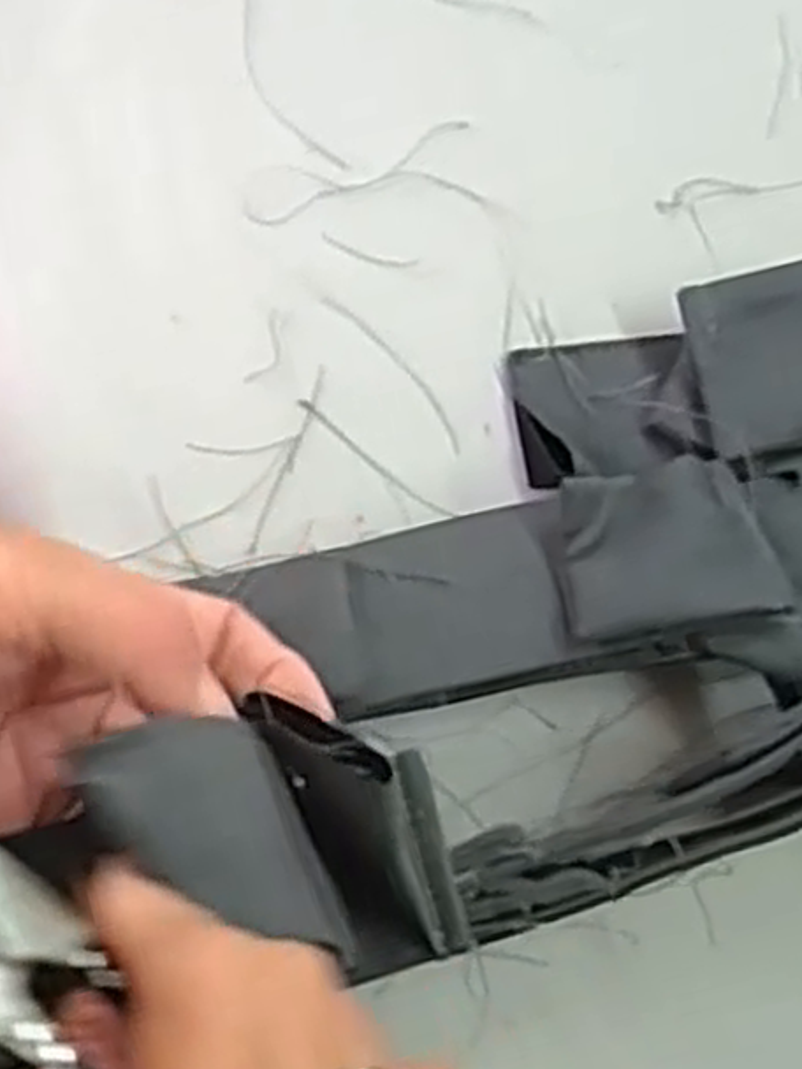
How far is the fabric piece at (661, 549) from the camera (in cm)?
32.0
